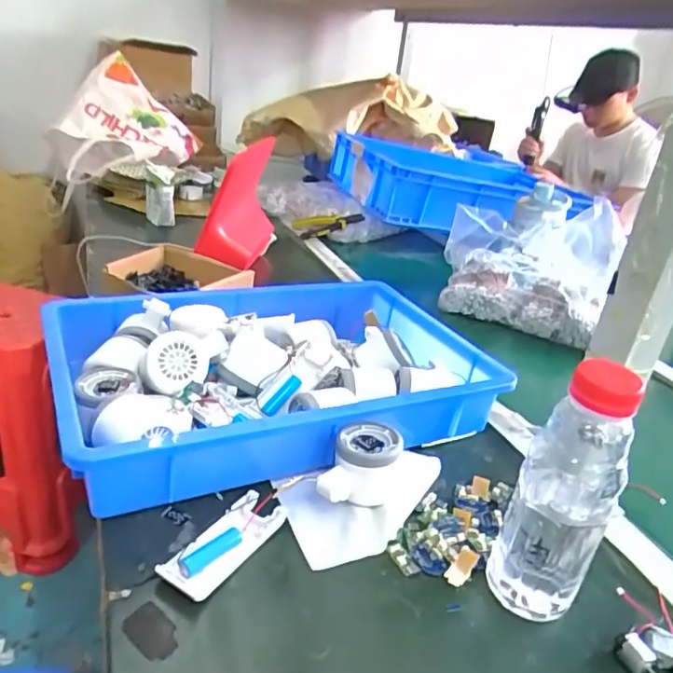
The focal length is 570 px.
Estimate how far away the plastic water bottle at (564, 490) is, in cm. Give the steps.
Opposite edges: (622, 364), (513, 612)
Real size ≈ 18.7 cm
Apparent size = √((622 - 513)² + (612 - 364)²) = 271 px
Distance = focal length · real size / apparent size = 570 · 18.7 / 271 = 39.3 cm
